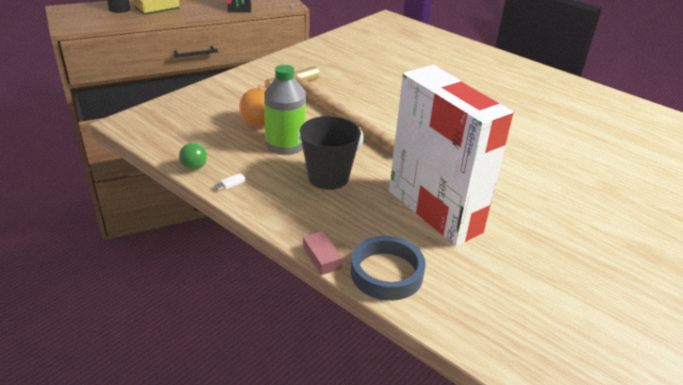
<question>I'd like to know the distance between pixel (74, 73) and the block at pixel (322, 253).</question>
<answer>About 47.6 inches.</answer>
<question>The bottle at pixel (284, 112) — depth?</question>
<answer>About 37.1 inches.</answer>
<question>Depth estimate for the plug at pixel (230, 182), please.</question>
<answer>About 35.6 inches.</answer>
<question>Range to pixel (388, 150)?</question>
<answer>About 39.3 inches.</answer>
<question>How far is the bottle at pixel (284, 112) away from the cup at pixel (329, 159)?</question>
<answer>About 4.9 inches.</answer>
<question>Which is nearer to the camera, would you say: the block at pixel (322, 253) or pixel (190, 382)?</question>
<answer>The block at pixel (322, 253).</answer>
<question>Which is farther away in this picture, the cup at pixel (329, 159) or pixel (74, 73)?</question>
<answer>Pixel (74, 73).</answer>
